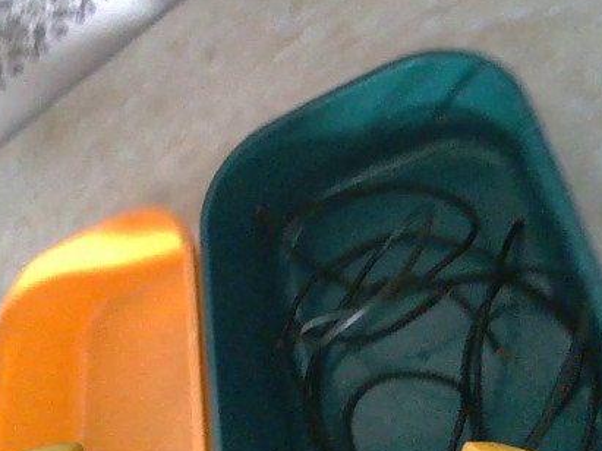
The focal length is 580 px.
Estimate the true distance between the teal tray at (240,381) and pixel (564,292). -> 5.9in.
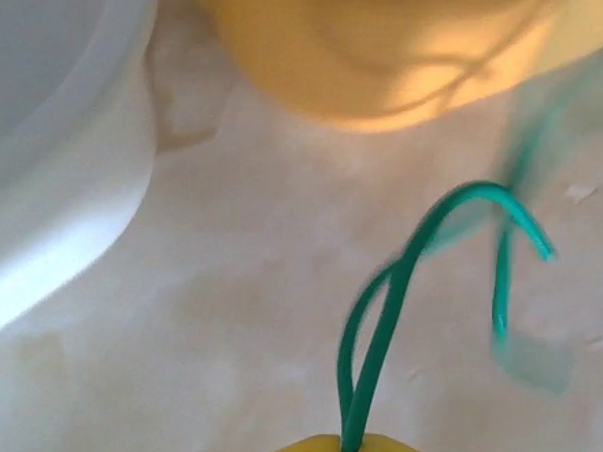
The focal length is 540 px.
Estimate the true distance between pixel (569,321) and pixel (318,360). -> 2.7in.
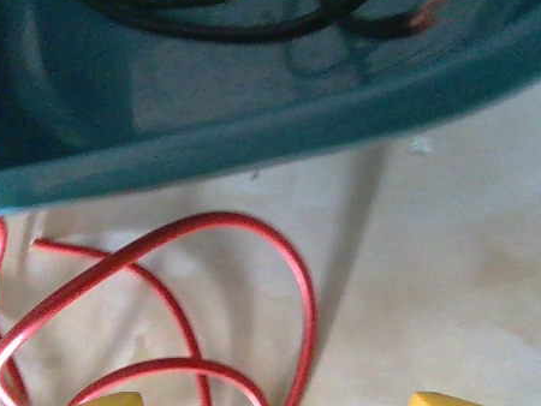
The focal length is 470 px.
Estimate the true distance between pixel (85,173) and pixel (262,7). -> 3.0in.
